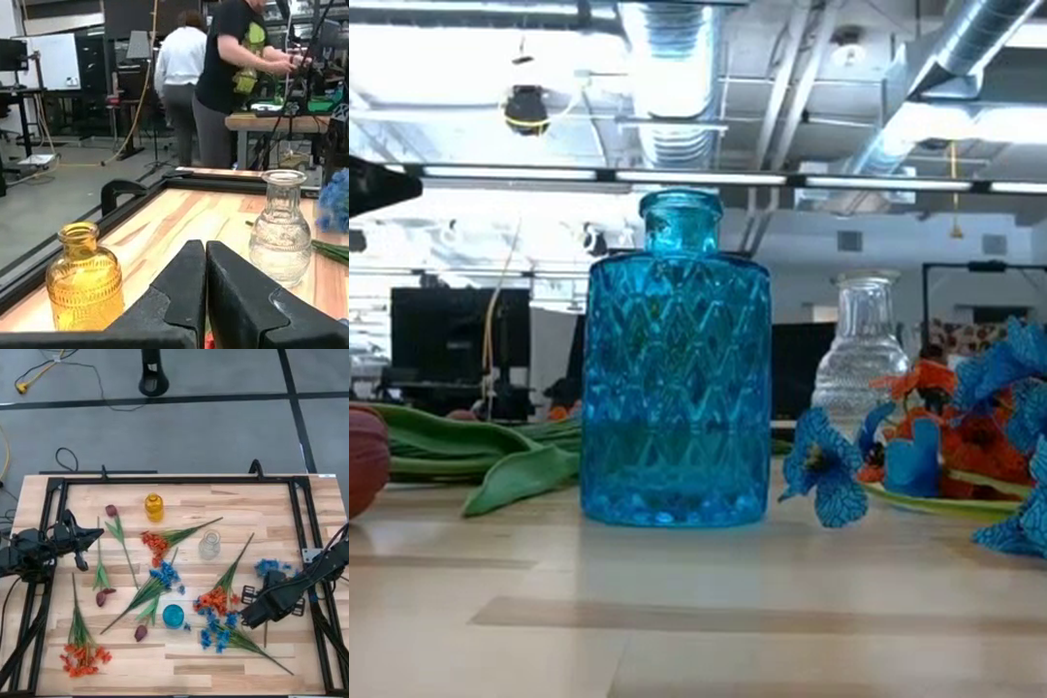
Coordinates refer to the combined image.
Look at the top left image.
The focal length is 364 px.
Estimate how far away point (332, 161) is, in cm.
68.8
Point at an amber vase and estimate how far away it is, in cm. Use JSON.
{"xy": [86, 284], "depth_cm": 29.2}
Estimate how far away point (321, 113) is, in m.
1.96
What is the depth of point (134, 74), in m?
4.47
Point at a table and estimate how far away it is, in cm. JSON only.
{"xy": [276, 123], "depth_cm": 190.4}
